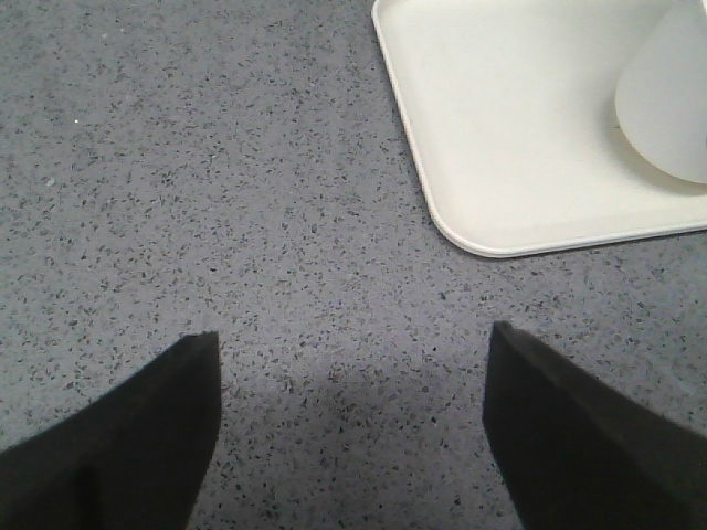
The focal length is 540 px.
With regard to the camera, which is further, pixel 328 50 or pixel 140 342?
pixel 328 50

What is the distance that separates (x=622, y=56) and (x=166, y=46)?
301 millimetres

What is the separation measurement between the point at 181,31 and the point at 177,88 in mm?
53

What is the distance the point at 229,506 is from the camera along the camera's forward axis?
8.63 inches

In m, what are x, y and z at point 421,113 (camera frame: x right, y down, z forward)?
(0.041, -0.078, 0.331)

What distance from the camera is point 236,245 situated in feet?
0.920

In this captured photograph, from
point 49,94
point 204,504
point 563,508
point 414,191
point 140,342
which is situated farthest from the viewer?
point 49,94

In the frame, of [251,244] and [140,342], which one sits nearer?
[140,342]

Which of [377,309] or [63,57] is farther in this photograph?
[63,57]

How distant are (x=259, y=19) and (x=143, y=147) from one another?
0.128 m

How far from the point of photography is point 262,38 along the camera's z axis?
362 mm

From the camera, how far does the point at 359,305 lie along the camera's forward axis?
0.266 metres

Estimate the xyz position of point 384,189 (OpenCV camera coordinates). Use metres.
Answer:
(0.017, -0.029, 0.302)

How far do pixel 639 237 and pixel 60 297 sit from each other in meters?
0.294

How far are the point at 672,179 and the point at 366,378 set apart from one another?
8.33 inches

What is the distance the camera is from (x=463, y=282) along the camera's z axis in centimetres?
27.5

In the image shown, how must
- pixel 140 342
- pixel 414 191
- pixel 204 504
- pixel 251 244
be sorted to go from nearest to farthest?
pixel 204 504
pixel 140 342
pixel 251 244
pixel 414 191

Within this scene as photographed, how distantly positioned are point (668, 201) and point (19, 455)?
324 millimetres

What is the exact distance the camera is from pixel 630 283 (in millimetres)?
279

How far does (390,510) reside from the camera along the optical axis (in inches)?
8.68

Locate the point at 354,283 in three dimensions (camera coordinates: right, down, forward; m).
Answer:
(0.000, 0.022, 0.272)

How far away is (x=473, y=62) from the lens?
14.01 inches

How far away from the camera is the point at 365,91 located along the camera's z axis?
13.43 inches
